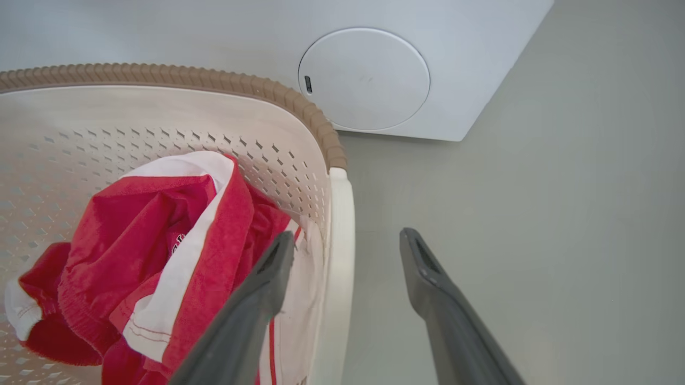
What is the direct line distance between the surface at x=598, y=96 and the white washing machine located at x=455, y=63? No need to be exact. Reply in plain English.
~26 centimetres
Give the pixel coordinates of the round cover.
x=363, y=81
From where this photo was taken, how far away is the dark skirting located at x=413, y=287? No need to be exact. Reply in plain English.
This photo doesn't show any dark skirting.
